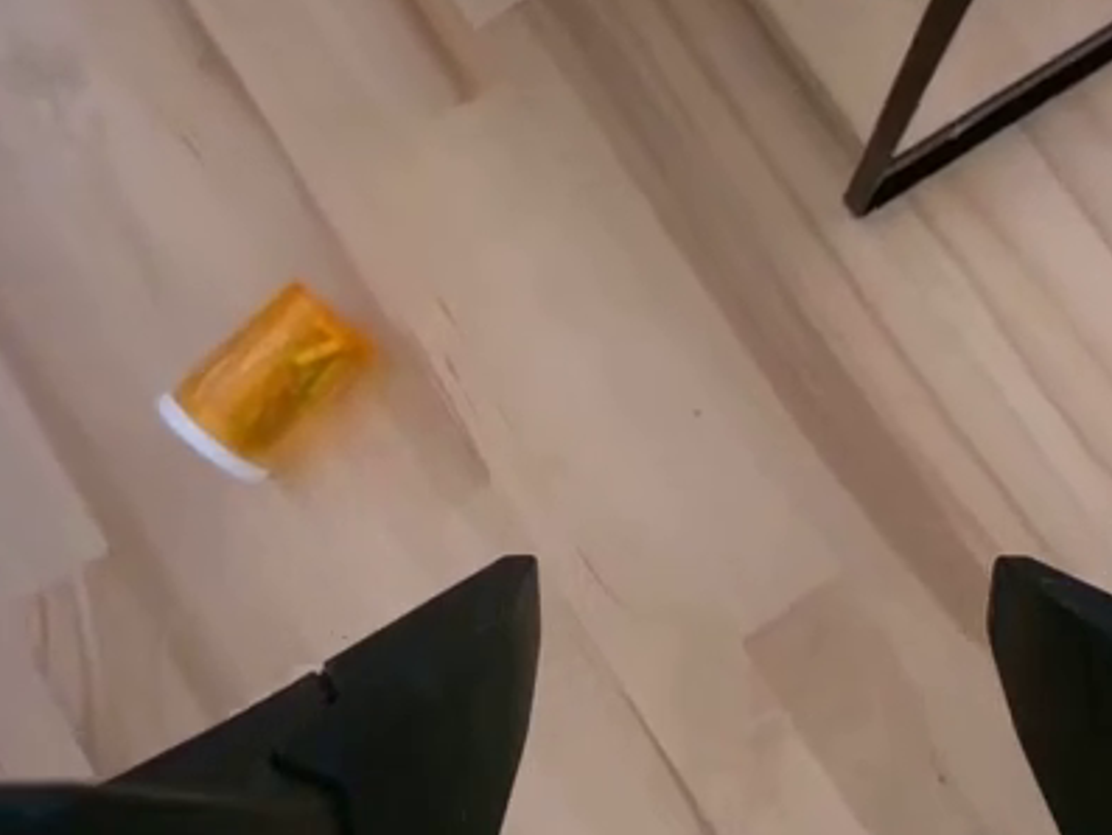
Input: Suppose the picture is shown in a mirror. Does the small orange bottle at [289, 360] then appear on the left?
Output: No
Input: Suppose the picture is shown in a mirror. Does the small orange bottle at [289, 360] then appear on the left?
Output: No
